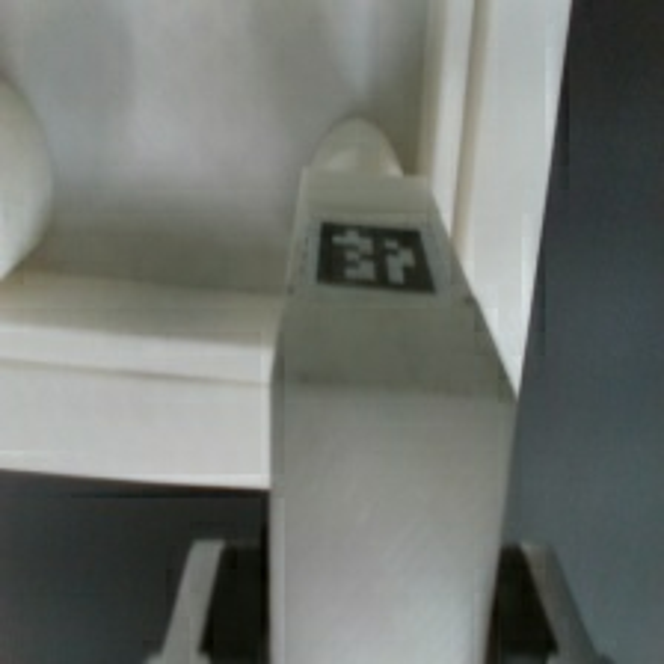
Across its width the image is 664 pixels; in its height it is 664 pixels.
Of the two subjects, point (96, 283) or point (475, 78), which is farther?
point (96, 283)

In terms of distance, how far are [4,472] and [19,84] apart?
3.31 inches

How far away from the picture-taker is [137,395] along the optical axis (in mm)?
138

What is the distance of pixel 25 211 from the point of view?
13.9 centimetres

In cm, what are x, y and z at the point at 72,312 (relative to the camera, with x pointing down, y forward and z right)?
(-0.2, 13.9, -7.8)

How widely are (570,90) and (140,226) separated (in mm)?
141

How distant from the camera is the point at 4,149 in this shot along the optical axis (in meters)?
0.13

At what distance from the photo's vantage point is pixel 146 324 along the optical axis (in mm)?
139

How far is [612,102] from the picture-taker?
150 mm

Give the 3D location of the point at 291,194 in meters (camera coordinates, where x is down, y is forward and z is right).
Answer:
(-0.024, 0.153, -0.015)

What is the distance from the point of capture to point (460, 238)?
0.13 meters

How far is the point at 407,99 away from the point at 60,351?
0.11m

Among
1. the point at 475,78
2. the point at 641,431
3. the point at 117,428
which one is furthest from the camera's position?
the point at 641,431

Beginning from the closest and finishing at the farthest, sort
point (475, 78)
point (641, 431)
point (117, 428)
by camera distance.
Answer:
point (475, 78) → point (117, 428) → point (641, 431)

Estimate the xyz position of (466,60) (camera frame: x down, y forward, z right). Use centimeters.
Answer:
(-3.8, 11.8, 3.3)

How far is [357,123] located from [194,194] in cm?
5.4

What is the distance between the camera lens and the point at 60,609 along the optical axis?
19.1 cm

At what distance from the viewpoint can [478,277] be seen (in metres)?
0.13

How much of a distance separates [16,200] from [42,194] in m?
0.01

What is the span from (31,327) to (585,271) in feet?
0.57

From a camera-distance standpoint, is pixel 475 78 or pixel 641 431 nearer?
pixel 475 78

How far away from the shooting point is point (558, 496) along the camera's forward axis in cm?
18.3

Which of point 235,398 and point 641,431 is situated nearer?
point 235,398
